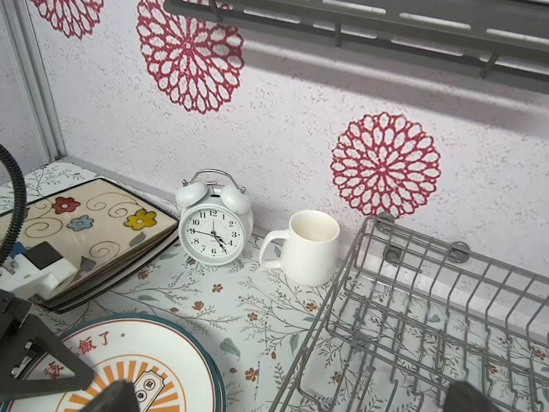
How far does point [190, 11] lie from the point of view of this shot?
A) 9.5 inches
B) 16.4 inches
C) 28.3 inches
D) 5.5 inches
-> B)
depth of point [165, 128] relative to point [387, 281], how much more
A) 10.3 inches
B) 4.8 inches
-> B)
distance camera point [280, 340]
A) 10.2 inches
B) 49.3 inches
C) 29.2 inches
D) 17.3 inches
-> D)
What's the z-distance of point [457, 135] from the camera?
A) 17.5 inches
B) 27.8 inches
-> A)
